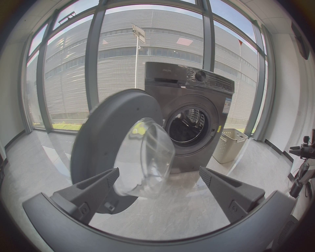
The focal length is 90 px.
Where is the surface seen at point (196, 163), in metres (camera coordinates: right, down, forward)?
(0.353, 0.343, 0.677)

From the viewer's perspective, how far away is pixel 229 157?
75.6 cm

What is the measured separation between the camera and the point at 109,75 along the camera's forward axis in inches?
35.33

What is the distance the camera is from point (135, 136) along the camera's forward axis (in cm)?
21.4

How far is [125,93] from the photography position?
0.18 metres

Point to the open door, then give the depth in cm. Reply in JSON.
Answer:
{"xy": [111, 144], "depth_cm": 14.8}

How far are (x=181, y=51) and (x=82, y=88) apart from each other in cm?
139.9

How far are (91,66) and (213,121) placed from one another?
1381 millimetres

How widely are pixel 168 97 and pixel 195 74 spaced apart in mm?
193

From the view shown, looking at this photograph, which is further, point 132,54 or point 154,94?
point 132,54

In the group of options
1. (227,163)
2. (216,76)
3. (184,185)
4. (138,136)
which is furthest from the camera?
(227,163)

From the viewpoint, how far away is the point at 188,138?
65.3 centimetres

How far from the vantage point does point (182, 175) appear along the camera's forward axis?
70.2 cm

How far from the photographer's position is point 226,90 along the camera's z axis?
41.4 cm

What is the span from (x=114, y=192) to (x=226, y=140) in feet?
3.26

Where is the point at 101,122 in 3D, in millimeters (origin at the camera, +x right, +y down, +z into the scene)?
(-91, -5, 126)

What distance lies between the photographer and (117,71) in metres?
0.89

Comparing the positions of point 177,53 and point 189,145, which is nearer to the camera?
point 189,145
